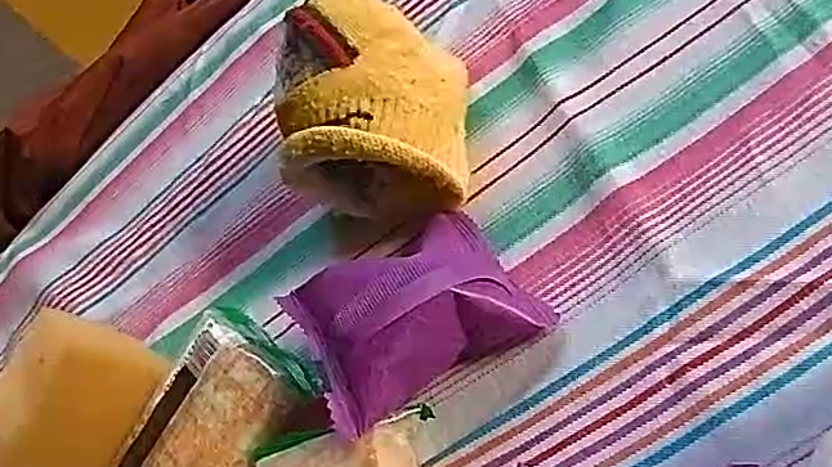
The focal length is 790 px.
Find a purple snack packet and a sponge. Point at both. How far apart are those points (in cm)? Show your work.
Purple snack packet: at (387, 323), depth ≈ 20.0 cm
Sponge: at (58, 422), depth ≈ 24.8 cm
Gap in the image plane ≈ 12.9 cm
Depth gap = 24.8 - 20.0 = 4.8 cm
Straight-line distance = sqrt(gap in the image plane^2 + depth gap^2) = sqrt(12.9^2 + 4.8^2) = 13.8 cm
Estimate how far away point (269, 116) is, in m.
0.320
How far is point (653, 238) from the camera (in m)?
0.203
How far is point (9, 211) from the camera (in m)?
0.430
